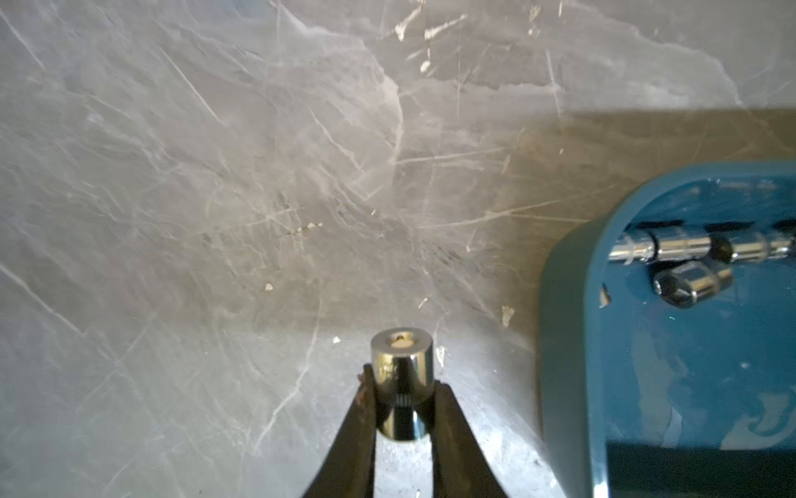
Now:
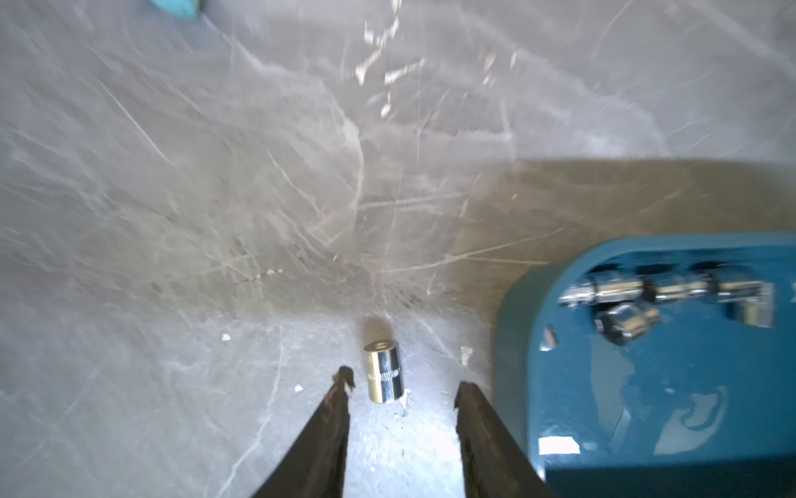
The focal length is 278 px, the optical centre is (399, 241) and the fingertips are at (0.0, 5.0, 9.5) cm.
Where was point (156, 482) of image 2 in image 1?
[204, 420]
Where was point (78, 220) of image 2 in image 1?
[142, 175]
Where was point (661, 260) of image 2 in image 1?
[735, 217]
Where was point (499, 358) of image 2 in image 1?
[544, 320]
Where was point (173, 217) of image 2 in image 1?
[223, 172]
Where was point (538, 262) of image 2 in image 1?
[587, 220]
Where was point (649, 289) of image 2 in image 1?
[720, 247]
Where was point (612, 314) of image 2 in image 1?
[676, 274]
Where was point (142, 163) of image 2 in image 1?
[197, 122]
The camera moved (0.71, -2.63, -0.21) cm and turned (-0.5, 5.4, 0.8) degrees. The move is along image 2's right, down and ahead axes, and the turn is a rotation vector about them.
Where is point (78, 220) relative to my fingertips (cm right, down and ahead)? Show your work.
Match in image 1: (142, 175)
Lens distortion: small
Without the rotation = (142, 175) rotated by (0.5, -5.4, -0.8) degrees = (87, 170)
Shift in y = 170 - 220 = -50 px
Pixels from centre = 170 - 241 = -71 px
Depth = (focal length * move down - pixels from centre * move ahead) / shift = (278 * (-2.63) - (-71) * (-0.21)) / (-50) = (-731.14 - 14.91) / (-50) = -746.05 / (-50) = 14.9 cm
Right of the camera = (x - centre x) * depth / focal length = (78 - 399) * 14.9 / 278 = -17.2 cm
Down from the camera = (y - centre y) * depth / focal length = (220 - 241) * 14.9 / 278 = -1.1 cm
From the fingertips = (right, down, depth) - fingertips = (-17.2, -1.1, 14.9) - (0.0, 5.0, 9.5) = (-17.2, -6.1, 5.4) cm
Would the fingertips close on that exact spot? no
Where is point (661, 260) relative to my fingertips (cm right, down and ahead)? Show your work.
Match in image 1: (735, 217)
Lens distortion: small
Without the rotation = (735, 217) rotated by (0.5, -5.4, -0.8) degrees = (677, 213)
Shift in y = 213 - 260 = -47 px
Pixels from centre = 213 - 241 = -28 px
Depth = (focal length * move down - pixels from centre * move ahead) / shift = (278 * (-2.63) - (-28) * (-0.21)) / (-47) = (-731.14 - 5.88) / (-47) = -737.02 / (-47) = 15.7 cm
Right of the camera = (x - centre x) * depth / focal length = (661 - 399) * 15.7 / 278 = 14.8 cm
Down from the camera = (y - centre y) * depth / focal length = (260 - 241) * 15.7 / 278 = 1.1 cm
From the fingertips = (right, down, depth) - fingertips = (14.8, 1.1, 15.7) - (0.0, 5.0, 9.5) = (14.8, -3.9, 6.2) cm
Would the fingertips close on that exact spot? no
